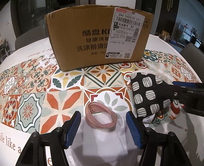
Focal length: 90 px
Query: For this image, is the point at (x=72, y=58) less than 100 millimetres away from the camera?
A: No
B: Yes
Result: A
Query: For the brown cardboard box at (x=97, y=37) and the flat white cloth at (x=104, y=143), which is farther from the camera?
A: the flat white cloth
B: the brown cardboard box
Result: B
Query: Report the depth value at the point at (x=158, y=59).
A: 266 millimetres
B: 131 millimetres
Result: A
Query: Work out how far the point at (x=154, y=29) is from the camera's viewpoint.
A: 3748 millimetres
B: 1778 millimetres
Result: B
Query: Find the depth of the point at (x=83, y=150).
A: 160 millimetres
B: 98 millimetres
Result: B
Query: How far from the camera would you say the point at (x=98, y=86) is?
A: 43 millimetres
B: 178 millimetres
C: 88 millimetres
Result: B
